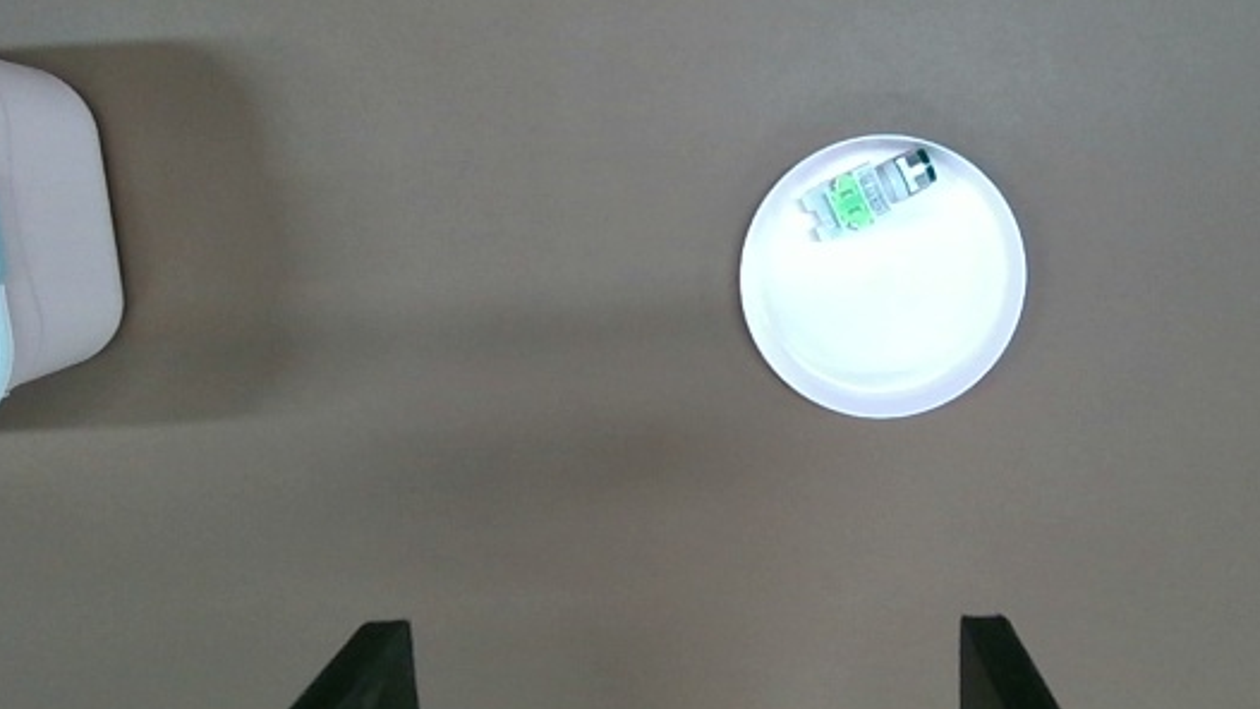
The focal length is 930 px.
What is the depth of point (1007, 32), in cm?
59.1
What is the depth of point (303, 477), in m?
0.646
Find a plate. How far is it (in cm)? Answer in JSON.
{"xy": [882, 319], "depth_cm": 61.7}
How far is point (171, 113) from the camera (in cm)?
61.4
